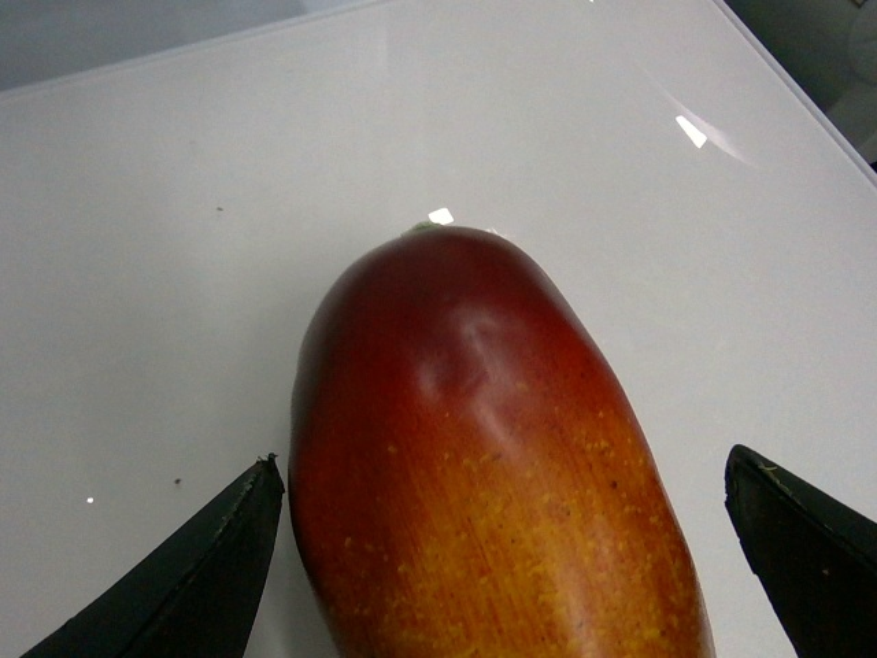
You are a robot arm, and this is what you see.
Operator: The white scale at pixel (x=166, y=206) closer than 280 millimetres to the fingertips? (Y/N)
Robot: Y
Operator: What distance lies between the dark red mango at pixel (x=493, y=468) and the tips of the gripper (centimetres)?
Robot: 2.9 centimetres
